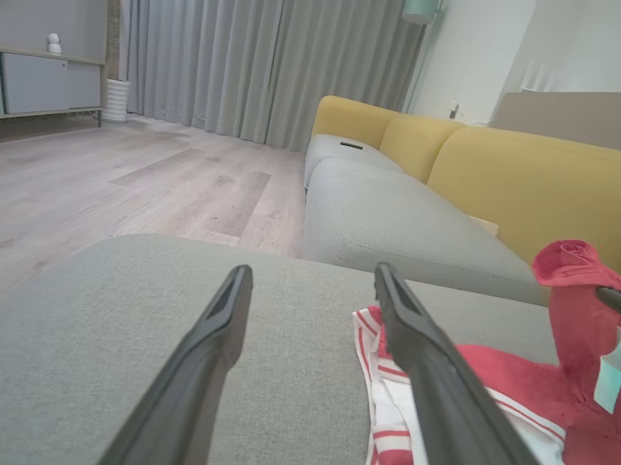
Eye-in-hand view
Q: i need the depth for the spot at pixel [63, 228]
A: 109.1 cm
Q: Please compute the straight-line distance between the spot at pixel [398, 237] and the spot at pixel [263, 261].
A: 39.6 cm
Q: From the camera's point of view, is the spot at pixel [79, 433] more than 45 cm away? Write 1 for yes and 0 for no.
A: 0
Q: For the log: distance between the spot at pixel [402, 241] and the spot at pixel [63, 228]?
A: 114.0 cm
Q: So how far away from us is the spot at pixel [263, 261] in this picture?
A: 46.1 cm
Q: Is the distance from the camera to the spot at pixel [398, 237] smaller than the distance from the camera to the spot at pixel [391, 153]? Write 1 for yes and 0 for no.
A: 1
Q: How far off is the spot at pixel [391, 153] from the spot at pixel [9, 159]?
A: 232.3 cm
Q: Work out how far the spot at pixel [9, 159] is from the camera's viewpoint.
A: 155.1 cm
